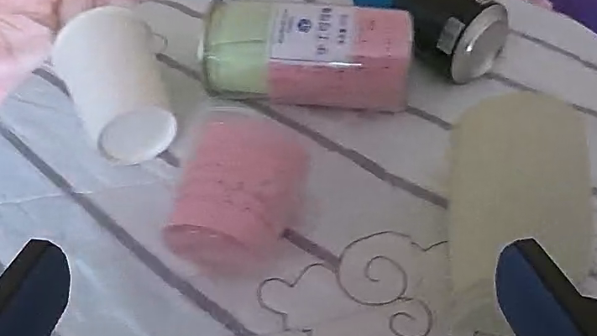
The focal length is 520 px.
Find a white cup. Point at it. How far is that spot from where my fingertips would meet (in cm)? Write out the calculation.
Where the fingertips would meet: at (277, 229), depth: about 13.1 cm
White cup: at (118, 85), depth: about 29.4 cm
Ahead = object depth - fingertip depth = 29.4 - 13.1 = 16.3 cm
Right of the fingertips: about -9.3 cm
Down from the fingertips: about -4.0 cm
Straight-line distance = sqrt(ahead^2 + right^2 + down^2) = sqrt(16.3^2 + (-9.3)^2 + (-4.0)^2) = 19.2 cm
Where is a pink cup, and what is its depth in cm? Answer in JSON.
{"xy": [236, 198], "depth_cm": 23.3}
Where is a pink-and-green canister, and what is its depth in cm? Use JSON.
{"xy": [311, 55], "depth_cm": 30.7}
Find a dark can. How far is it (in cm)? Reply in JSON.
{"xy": [438, 18], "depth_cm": 33.5}
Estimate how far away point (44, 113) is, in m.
0.35
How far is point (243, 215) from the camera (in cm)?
23.0
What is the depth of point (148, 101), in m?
0.29
